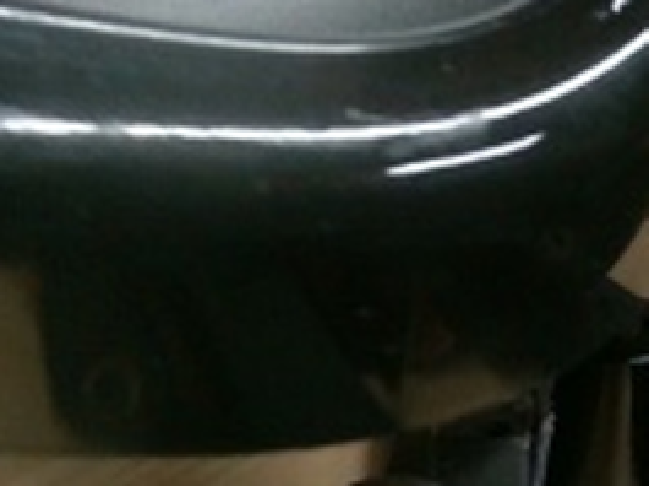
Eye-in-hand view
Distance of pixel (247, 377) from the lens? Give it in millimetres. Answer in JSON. {"answer_mm": 58}
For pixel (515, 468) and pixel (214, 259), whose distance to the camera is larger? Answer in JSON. {"answer": "pixel (515, 468)"}
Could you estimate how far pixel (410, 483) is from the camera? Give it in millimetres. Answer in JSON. {"answer_mm": 73}
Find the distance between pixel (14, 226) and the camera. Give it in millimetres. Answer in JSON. {"answer_mm": 53}
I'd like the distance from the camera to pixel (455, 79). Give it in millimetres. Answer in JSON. {"answer_mm": 58}
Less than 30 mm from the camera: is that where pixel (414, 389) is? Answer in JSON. {"answer": false}
